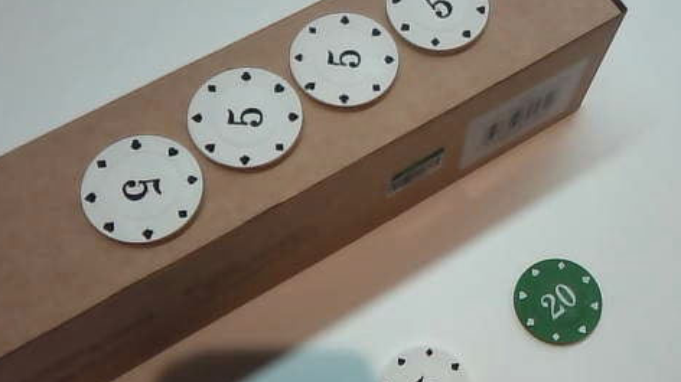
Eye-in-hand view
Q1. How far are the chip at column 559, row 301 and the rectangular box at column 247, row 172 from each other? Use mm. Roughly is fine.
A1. About 143 millimetres.

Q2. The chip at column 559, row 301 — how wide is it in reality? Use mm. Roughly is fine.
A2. Something like 40 millimetres.

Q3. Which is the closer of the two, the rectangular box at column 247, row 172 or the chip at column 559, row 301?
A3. The rectangular box, it seems.

